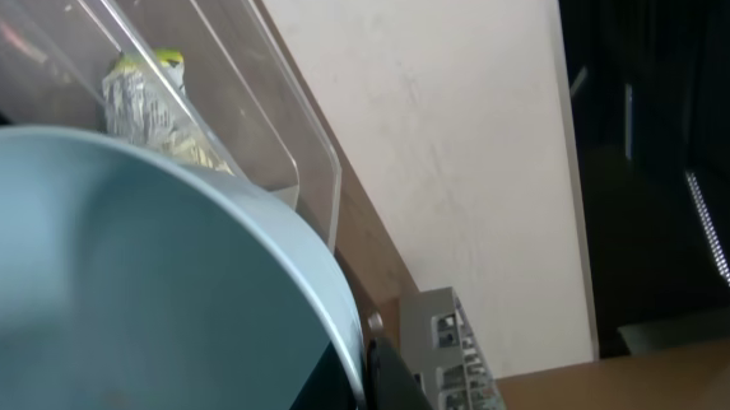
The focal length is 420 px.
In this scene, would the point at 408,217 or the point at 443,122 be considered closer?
the point at 443,122

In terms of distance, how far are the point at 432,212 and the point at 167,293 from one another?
686 mm

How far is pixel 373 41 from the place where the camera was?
0.589 metres

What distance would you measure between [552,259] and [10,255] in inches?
35.91

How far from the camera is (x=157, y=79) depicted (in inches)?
9.62

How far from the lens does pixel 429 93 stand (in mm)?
639

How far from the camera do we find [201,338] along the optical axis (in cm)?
13.6

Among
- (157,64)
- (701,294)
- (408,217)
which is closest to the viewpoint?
(157,64)

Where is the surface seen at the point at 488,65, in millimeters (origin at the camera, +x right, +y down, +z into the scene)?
(182, -205, 611)

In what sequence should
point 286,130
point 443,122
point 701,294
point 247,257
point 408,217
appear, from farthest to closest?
1. point 701,294
2. point 408,217
3. point 443,122
4. point 286,130
5. point 247,257

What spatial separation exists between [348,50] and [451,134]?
0.216 meters

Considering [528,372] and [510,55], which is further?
[528,372]

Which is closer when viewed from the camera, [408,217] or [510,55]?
[510,55]

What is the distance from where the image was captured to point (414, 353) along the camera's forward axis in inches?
26.07

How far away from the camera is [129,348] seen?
0.134 m

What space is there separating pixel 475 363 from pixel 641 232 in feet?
1.616

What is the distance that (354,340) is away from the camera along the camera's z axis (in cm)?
8.2

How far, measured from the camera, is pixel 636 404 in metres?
1.019

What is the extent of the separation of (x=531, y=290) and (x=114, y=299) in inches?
37.38

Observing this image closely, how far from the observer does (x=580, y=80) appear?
719 millimetres

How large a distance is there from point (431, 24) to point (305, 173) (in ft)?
1.181

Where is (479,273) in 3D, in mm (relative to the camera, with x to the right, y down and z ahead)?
(251, 149, 905)

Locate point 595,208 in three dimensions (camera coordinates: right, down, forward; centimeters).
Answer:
(50.2, 0.7, 89.9)
